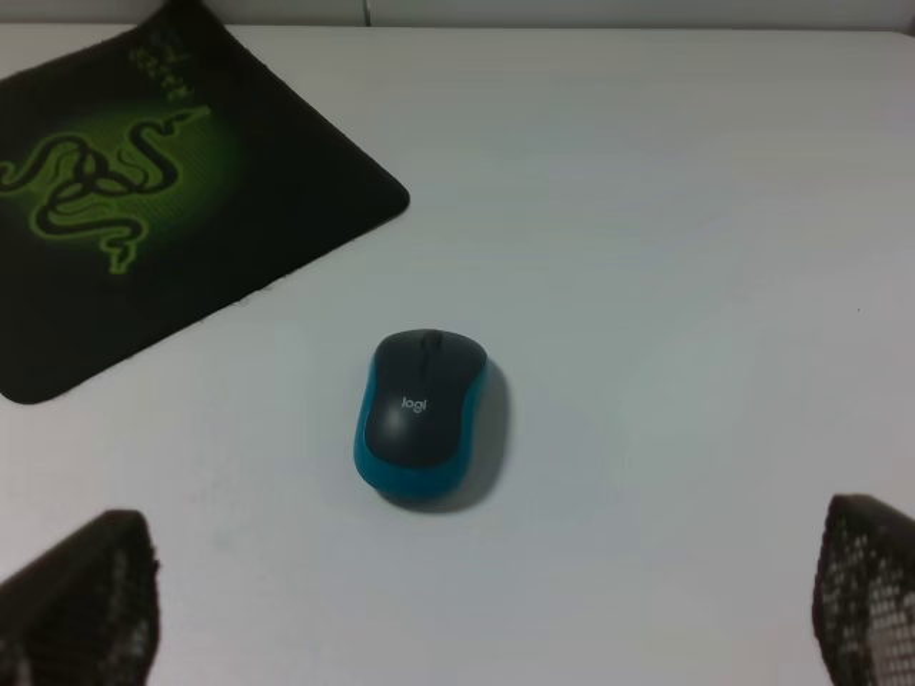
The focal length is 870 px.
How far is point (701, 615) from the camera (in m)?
0.37
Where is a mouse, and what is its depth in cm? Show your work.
Position in the image: (426, 372)
Opposite edges: (361, 403), (474, 425)
Size in the image = sqrt((474 - 361)^2 + (425 - 403)^2) = 115 px
Real size: about 5.3 cm
Distance from the camera = focal length * real size / size in the image = 870 * 5.3 / 115 = 40.1 cm
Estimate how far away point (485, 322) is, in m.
0.47
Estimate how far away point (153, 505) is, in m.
0.40
